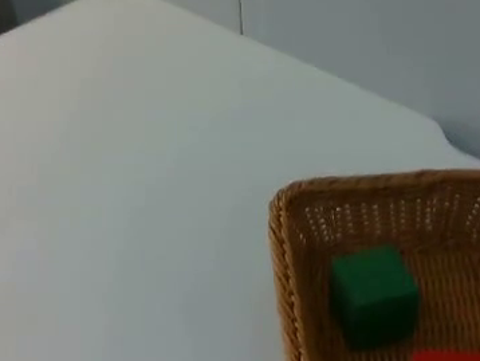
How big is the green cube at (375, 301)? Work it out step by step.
True size ≈ 6.9 cm
Edges: (361, 251), (387, 344)
Apparent size = sqrt((387 - 361)^2 + (344 - 251)^2) = 97 px
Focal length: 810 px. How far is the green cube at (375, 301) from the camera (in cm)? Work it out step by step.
Distance from the camera = focal length * true size / apparent size = 810 * 6.9 / 97 = 57.6 cm
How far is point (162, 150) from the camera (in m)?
0.788
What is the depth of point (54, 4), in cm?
119.0
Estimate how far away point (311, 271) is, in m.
0.641
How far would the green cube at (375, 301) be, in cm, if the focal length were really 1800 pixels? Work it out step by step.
Distance from the camera = focal length * true size / apparent size = 1800 * 6.9 / 97 = 128.0 cm
